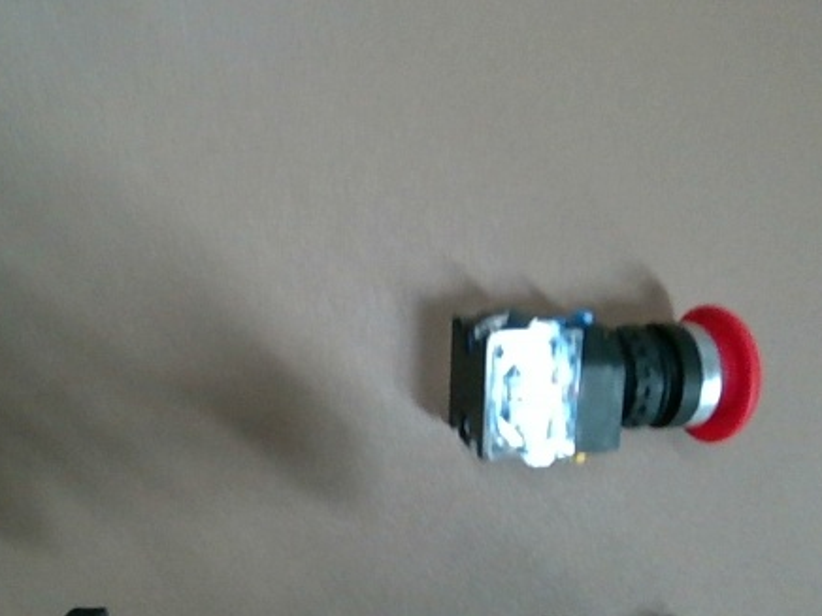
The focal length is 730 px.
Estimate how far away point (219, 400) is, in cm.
19.1
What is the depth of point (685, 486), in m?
0.236
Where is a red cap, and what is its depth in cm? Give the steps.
Position in the image: (732, 338)
Opposite edges: (720, 307), (727, 438)
Apparent span = √((727 - 720)² + (438 - 307)²) = 131 px
Real span ≈ 3.6 cm
Distance from the camera = focal length × real span / apparent span = 730 × 3.6 / 131 = 20.1 cm
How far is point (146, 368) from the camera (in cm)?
18.4
